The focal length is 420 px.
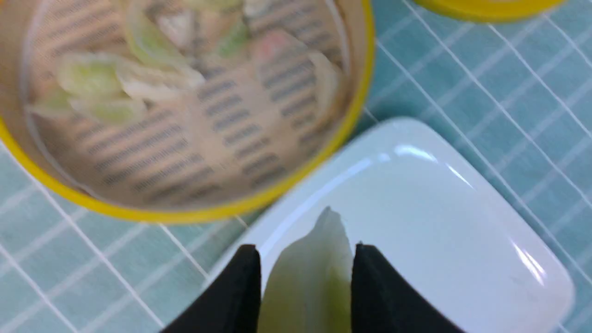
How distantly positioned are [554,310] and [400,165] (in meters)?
0.18

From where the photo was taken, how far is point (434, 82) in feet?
1.21

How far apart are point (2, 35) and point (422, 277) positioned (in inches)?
13.68

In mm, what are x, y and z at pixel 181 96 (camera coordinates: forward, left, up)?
(312, 87, 56)

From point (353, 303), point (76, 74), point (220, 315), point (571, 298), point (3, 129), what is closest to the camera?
point (220, 315)

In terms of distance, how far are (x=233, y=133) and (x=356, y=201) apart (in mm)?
114

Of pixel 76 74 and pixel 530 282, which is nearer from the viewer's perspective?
pixel 76 74

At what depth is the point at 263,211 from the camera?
334mm

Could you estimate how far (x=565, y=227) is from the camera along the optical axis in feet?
1.21

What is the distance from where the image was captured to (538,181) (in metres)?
0.37

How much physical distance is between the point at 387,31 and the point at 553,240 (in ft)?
0.77

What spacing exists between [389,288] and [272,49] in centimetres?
26.8

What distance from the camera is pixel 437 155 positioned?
1.141 feet

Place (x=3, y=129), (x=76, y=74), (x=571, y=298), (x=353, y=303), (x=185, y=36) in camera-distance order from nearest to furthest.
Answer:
(x=353, y=303) < (x=3, y=129) < (x=76, y=74) < (x=185, y=36) < (x=571, y=298)

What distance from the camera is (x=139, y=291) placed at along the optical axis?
0.32 meters

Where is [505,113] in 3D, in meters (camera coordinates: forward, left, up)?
(0.372, -0.184, 0.052)

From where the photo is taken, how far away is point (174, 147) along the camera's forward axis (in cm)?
30.8

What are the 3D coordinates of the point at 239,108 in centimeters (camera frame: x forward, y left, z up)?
(31.9, 4.5, 4.8)

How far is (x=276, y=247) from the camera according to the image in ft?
1.06

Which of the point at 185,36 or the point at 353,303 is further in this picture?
the point at 185,36

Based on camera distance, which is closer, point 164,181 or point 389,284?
point 389,284

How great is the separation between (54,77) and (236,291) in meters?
0.27

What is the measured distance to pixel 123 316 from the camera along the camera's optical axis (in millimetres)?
313
